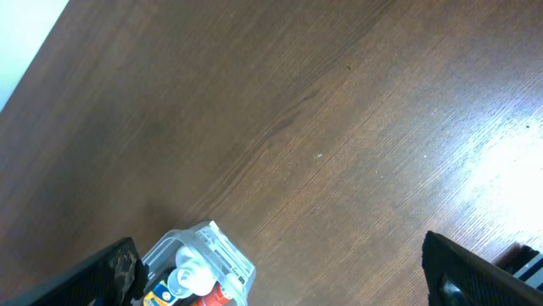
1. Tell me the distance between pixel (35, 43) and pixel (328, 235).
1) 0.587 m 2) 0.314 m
1)
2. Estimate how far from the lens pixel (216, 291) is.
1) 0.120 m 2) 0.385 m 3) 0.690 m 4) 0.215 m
2)
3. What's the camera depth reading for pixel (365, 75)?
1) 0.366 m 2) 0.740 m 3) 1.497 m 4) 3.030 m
1)
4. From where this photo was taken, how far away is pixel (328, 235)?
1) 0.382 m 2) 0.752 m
1)
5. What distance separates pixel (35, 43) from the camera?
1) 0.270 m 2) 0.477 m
2)
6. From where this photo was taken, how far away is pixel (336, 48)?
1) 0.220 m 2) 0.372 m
2)
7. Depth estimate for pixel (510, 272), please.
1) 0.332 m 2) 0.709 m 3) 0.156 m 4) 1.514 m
1)
